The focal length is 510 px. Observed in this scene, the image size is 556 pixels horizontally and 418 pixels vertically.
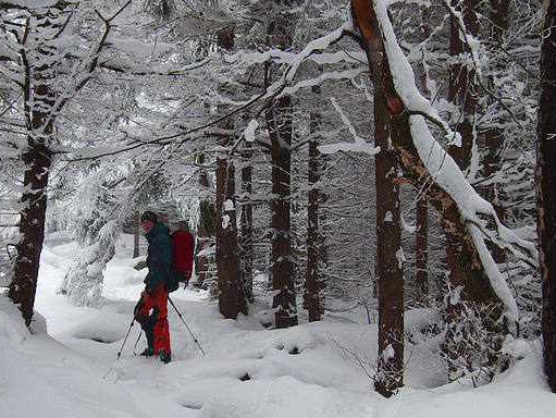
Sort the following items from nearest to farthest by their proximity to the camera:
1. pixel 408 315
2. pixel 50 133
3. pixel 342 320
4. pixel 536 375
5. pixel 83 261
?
1. pixel 536 375
2. pixel 50 133
3. pixel 408 315
4. pixel 342 320
5. pixel 83 261

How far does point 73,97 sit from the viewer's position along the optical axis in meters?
7.00

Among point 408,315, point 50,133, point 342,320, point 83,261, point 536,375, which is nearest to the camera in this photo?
point 536,375

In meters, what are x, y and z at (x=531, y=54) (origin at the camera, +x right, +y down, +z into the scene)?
(4.29, -2.59, 9.66)

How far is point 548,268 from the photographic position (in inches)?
167

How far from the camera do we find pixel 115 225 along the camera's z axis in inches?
515

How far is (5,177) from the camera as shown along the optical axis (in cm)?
837

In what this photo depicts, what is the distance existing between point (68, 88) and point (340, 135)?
649 cm

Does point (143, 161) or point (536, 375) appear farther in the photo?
point (143, 161)

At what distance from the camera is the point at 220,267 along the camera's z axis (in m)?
11.8

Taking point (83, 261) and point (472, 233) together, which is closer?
point (472, 233)

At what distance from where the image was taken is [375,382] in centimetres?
645

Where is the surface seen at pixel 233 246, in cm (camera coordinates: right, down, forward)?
(-104, 87, 1162)

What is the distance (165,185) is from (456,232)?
288 inches

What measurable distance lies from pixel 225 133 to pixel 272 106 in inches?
49.8

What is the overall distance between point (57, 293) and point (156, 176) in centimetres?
799

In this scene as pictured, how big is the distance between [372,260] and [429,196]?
34.3ft

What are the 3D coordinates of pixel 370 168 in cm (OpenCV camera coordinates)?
(217, -94, 1284)

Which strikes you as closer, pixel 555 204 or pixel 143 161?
pixel 555 204

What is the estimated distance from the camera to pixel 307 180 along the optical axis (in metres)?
11.5

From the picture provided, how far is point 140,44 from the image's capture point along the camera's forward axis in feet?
19.6

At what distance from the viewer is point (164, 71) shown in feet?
24.0

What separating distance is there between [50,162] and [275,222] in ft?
16.7
